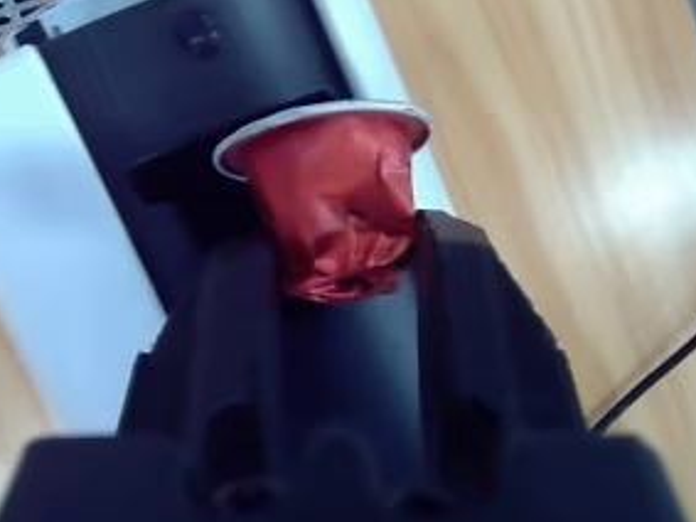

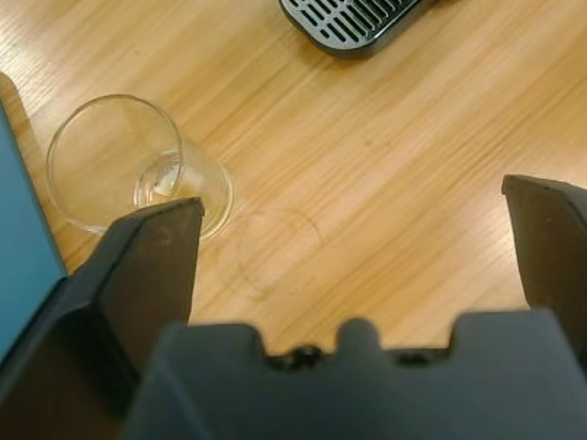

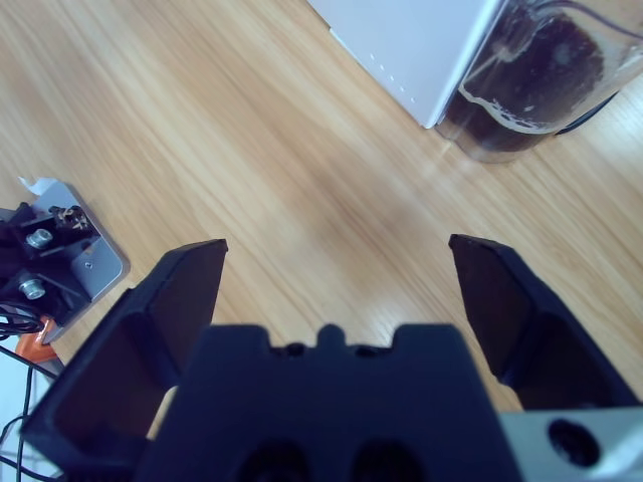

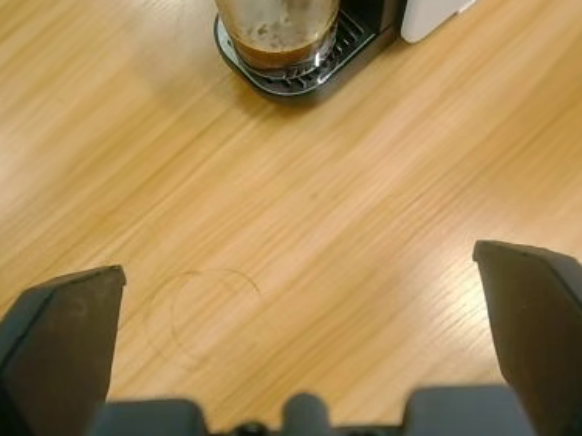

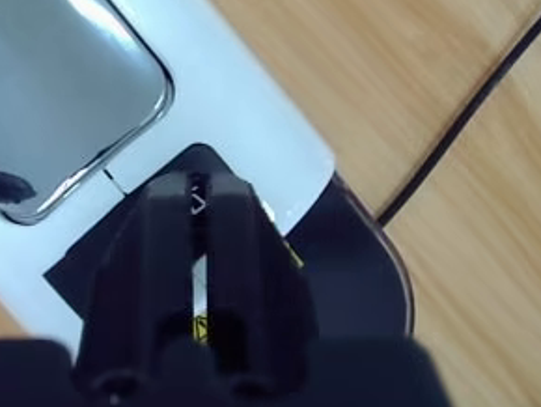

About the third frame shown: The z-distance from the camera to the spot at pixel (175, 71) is 10.7 inches.
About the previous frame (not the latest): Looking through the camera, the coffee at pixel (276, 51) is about 10.3 inches away.
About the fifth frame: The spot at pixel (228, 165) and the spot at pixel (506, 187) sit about 11.5 inches from each other.
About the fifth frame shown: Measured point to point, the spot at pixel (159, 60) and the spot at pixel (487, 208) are 11.8 inches apart.
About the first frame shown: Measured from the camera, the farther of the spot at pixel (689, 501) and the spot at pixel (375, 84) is the spot at pixel (689, 501).
